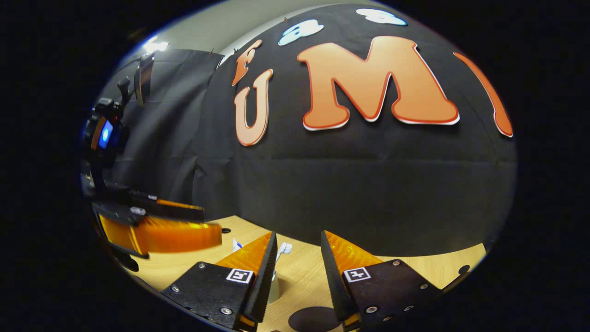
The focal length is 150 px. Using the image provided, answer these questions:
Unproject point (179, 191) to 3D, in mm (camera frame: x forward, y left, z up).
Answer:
(688, 737, -155)

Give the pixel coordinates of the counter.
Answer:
(416, 265)

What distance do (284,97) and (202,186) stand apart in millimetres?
721

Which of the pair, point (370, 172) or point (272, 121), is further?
point (272, 121)

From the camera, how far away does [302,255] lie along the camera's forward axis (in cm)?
31.2

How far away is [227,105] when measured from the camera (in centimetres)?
63.6

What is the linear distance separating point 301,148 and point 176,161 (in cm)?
81.2

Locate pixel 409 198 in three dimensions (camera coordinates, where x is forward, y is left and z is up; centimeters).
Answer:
(22.3, -22.4, -6.5)

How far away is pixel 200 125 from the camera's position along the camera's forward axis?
73.1cm

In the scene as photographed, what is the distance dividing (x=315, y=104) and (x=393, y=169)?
0.24 meters

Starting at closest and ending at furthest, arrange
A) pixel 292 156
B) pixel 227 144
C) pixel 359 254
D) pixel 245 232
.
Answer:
pixel 359 254 → pixel 292 156 → pixel 245 232 → pixel 227 144

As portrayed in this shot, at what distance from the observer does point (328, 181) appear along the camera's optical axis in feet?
1.10

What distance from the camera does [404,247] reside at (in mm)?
226

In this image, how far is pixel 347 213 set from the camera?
12.40 inches

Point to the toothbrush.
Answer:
[284, 249]

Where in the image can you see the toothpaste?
(236,245)

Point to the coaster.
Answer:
(314, 318)

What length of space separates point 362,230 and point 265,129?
43.3 centimetres

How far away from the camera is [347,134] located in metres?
0.29

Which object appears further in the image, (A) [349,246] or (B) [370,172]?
(B) [370,172]

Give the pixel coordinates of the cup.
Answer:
(274,290)

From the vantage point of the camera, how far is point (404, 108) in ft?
0.65
